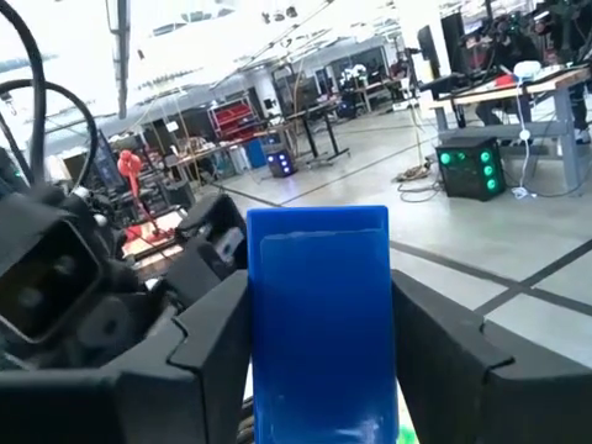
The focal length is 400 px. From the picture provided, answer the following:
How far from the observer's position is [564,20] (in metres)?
2.937

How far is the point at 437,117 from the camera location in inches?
154.80

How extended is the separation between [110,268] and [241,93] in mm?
6120

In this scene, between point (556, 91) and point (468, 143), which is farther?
point (468, 143)

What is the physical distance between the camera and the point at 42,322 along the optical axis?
0.166m

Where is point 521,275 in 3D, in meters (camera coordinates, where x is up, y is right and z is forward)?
(-0.298, 1.248, 2.246)

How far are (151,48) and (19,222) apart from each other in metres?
5.863

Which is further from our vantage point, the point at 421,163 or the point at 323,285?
the point at 421,163

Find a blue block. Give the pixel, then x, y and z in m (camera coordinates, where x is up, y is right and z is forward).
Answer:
(320, 313), at (-0.021, 0.006, 0.094)

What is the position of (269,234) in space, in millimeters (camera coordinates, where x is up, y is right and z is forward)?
(-3, -6, 95)

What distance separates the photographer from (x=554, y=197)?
300.4cm

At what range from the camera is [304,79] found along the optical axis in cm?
603.8

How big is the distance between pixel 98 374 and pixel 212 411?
36 mm

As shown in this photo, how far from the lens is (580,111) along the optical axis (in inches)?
129.66

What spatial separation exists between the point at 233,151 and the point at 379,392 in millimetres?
6374

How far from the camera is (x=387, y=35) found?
5.988 metres

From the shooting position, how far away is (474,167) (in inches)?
132.73

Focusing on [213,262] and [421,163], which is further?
[421,163]
